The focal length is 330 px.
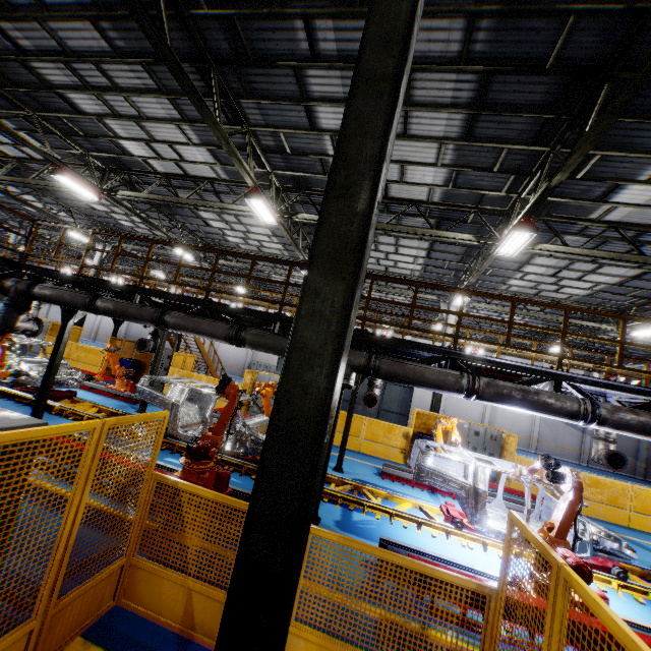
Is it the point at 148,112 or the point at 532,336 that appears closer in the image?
the point at 148,112

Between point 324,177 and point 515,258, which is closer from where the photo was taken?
point 324,177

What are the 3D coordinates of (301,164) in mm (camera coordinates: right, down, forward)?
(-747, -5038, 10172)

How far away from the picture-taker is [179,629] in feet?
11.9

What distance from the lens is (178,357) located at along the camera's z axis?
1686 centimetres

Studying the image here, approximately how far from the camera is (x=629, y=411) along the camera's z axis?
573 cm

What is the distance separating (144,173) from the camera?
1284 centimetres

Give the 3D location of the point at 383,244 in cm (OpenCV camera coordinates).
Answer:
(262, -363, 1460)

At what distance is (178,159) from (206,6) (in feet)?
20.7

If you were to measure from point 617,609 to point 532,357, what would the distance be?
6.01m

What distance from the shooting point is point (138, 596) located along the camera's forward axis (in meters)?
3.79

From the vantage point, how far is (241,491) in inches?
262

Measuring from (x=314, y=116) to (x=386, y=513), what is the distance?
9927 millimetres

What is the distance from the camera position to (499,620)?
3045mm

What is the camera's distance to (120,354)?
1820cm

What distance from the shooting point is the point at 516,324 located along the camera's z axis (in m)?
6.75

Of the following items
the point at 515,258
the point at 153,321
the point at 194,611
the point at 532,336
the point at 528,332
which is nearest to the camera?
the point at 194,611

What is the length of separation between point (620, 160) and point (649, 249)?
5108 millimetres

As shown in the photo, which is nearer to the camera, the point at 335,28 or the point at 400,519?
the point at 335,28

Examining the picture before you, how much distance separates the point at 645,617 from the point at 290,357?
351 inches

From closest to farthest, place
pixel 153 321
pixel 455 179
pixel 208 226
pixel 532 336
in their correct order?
pixel 153 321 → pixel 455 179 → pixel 208 226 → pixel 532 336

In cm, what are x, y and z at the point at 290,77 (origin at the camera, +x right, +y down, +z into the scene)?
(-77, -543, 714)

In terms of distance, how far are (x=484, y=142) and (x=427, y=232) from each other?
312cm
